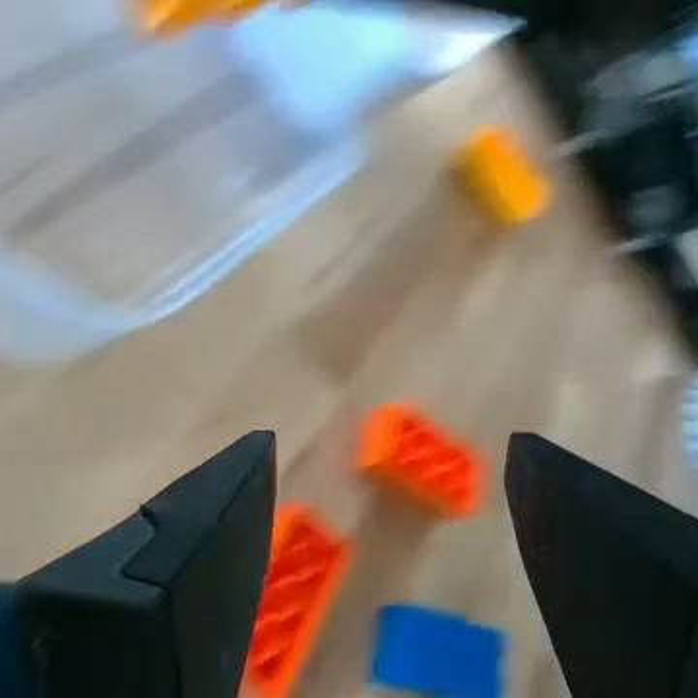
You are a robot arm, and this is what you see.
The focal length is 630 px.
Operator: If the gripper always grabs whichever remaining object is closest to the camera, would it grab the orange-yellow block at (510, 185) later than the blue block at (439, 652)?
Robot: yes
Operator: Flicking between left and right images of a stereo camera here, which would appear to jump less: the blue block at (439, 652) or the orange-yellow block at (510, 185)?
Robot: the orange-yellow block
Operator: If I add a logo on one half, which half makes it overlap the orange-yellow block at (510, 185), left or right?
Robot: right
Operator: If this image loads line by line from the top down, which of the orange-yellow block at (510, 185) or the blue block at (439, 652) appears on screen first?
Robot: the orange-yellow block
